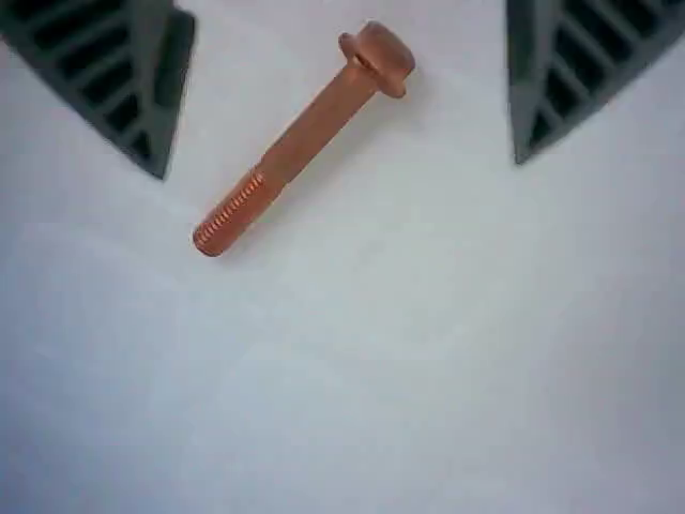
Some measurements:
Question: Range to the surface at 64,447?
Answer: 230 millimetres

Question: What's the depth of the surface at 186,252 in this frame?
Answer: 250 millimetres

